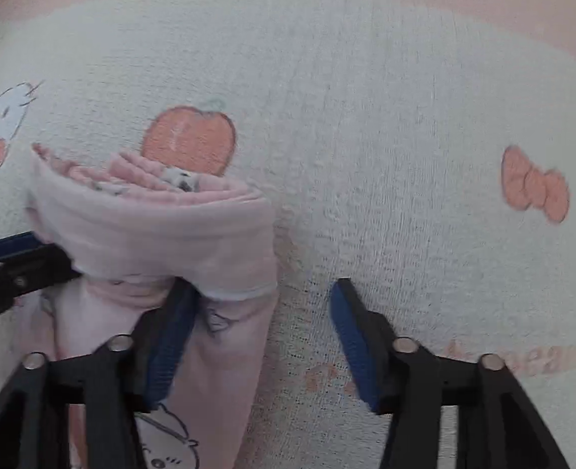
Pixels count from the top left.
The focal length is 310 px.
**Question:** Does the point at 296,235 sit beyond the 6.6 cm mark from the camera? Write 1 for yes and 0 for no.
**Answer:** 1

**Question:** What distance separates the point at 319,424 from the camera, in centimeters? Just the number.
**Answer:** 11.3

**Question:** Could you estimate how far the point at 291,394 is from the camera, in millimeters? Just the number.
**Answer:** 118

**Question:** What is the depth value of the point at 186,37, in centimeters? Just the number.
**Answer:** 16.6

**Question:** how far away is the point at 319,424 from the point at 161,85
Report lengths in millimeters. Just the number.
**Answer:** 196

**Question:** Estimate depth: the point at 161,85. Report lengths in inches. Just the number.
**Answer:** 6.3

